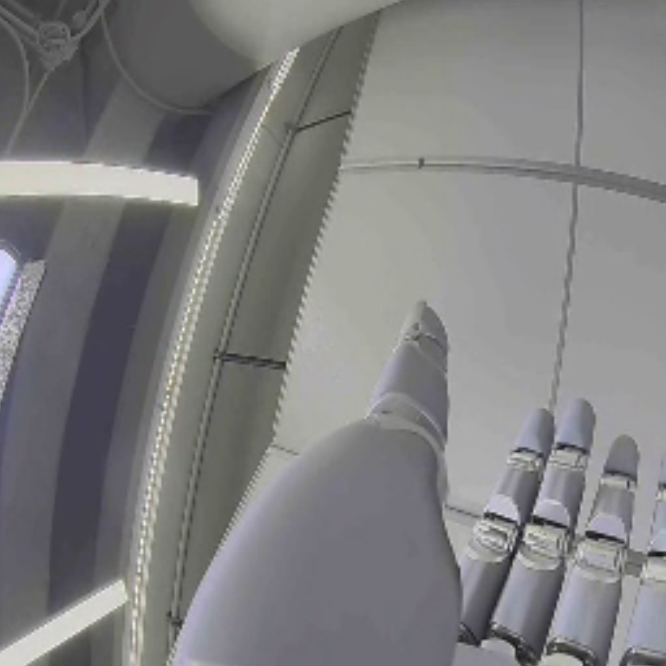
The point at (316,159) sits two hundred twenty-two centimetres from the camera.
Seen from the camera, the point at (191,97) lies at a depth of two hundred two centimetres.
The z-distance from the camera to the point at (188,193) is one hundred fifty-seven centimetres.
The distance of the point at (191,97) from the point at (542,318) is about two hundred eighteen centimetres.
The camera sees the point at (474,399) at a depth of eighty-four centimetres.
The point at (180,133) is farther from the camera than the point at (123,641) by sixty-six centimetres.
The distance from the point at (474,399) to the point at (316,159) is one hundred seventy-seven centimetres.
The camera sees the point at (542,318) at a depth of seventy-nine centimetres.
